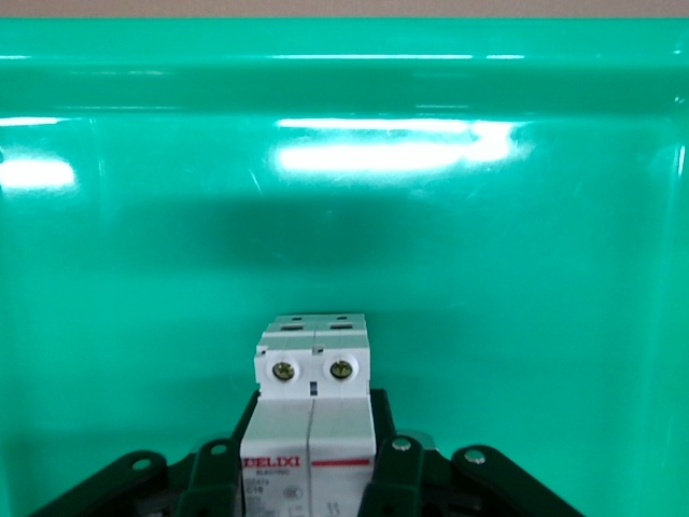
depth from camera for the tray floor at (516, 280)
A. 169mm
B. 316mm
A
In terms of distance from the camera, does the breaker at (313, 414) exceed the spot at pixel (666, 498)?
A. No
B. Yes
A
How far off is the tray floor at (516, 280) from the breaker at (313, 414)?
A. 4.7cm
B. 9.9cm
B
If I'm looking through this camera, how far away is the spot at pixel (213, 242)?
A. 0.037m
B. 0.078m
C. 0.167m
C
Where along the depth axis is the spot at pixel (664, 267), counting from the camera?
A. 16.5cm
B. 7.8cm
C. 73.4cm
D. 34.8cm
A
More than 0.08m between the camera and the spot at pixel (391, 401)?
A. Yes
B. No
A
